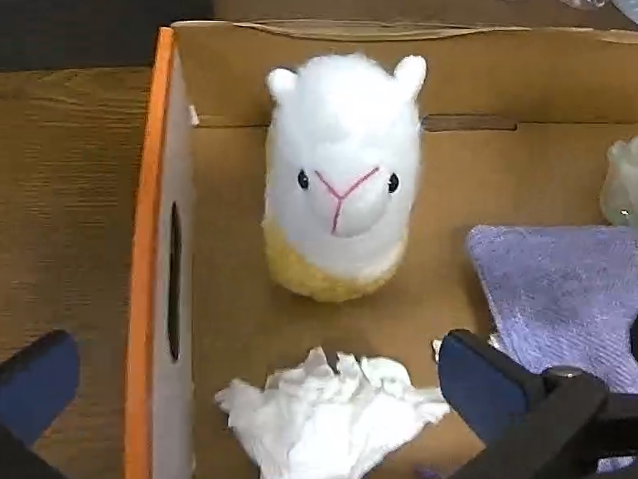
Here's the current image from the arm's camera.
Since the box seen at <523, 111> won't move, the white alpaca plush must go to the right in the image to meet it.
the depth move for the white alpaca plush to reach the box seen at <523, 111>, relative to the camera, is farther
